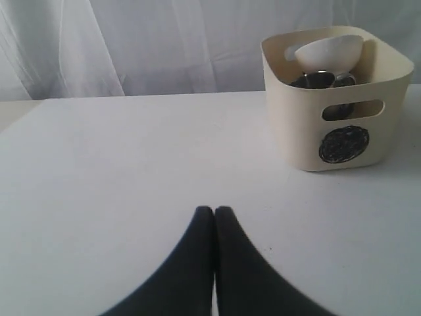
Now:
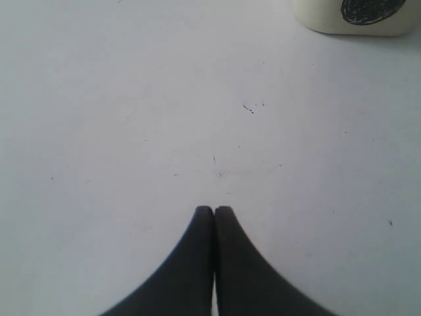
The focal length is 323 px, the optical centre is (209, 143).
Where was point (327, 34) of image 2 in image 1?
[315, 171]
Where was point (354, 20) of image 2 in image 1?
[333, 161]
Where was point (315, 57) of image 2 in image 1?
[309, 194]
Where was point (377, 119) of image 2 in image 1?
[369, 248]
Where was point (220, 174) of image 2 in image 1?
out of view
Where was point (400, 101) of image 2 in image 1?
[386, 226]
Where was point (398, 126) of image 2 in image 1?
[388, 251]
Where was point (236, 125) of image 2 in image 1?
hidden
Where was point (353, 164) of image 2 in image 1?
[355, 296]
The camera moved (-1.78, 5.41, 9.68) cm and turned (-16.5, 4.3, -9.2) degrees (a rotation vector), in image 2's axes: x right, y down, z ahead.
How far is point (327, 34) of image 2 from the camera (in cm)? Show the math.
Match in image 1: (315, 171)
Lens distortion: small
Corrected for the turn = (315, 171) rotated by (16.5, -4.3, 9.2) degrees = (291, 92)
Shift in y = 92 - 34 = 58 px
Pixels from centre = 92 - 143 = -51 px
Depth = (focal length * move down - pixels from centre * move ahead) / shift = (323 * 5.41 - (-51) * 9.68) / 58 = (1747.43 - (-493.68)) / 58 = 2241.11 / 58 = 38.6 cm
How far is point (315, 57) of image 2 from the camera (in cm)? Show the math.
Match in image 1: (309, 194)
Lens distortion: small
Corrected for the turn = (309, 194) rotated by (16.5, -4.3, 9.2) degrees = (280, 114)
Shift in y = 114 - 57 = 57 px
Pixels from centre = 114 - 143 = -29 px
Depth = (focal length * move down - pixels from centre * move ahead) / shift = (323 * 5.41 - (-29) * 9.68) / 57 = (1747.43 - (-280.72)) / 57 = 2028.15 / 57 = 35.6 cm
